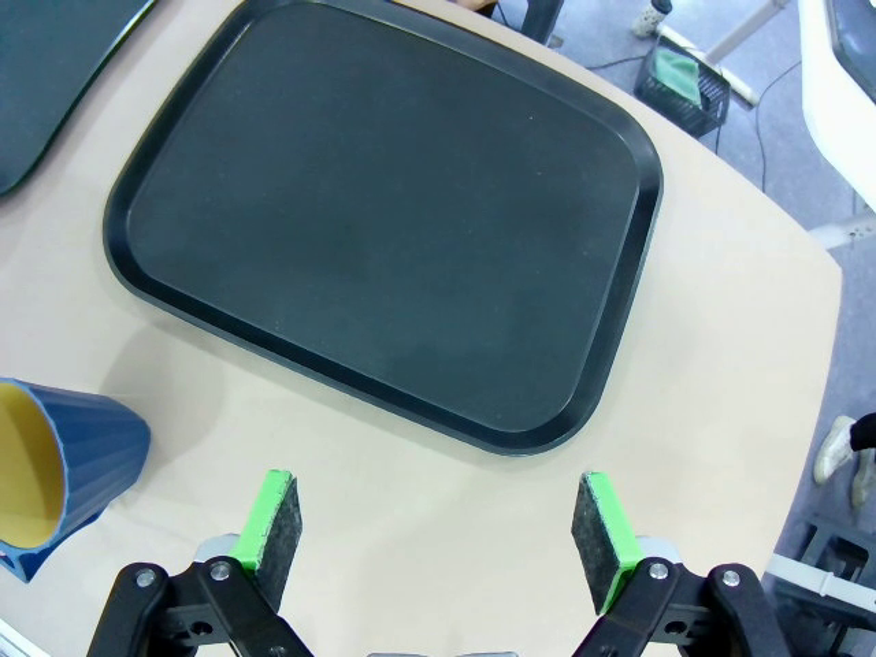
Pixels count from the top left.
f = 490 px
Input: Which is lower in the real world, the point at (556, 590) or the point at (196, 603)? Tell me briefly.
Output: It's the point at (556, 590).
